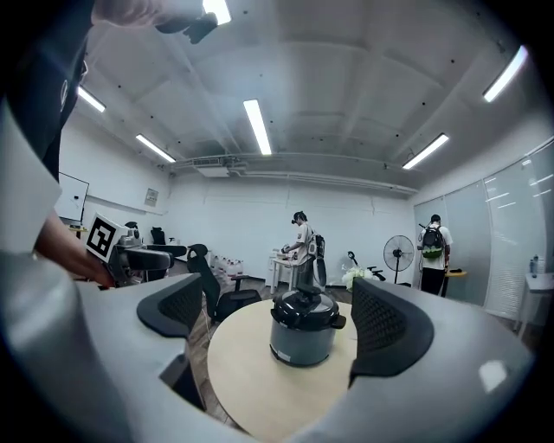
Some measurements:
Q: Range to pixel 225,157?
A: About 322.5 cm from the camera.
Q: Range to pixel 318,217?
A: About 340.3 cm from the camera.
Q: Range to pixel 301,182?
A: About 366.1 cm from the camera.
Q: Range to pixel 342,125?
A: About 245.3 cm from the camera.
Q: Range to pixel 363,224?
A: About 320.4 cm from the camera.
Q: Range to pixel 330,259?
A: About 315.8 cm from the camera.
